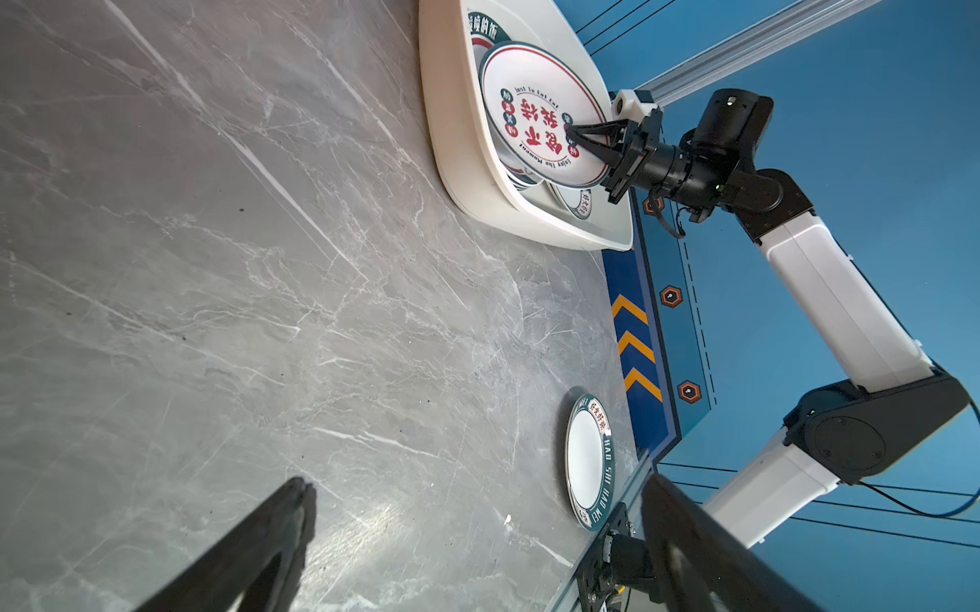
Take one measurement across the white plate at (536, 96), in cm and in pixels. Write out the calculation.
Physical span ~ 19.9 cm
Opposite edges: (488, 52), (603, 178)
Apparent span = sqrt((603 - 488)**2 + (178 - 52)**2) = 171 px
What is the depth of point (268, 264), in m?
0.236
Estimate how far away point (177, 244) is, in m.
0.200
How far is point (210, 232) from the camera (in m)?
0.213
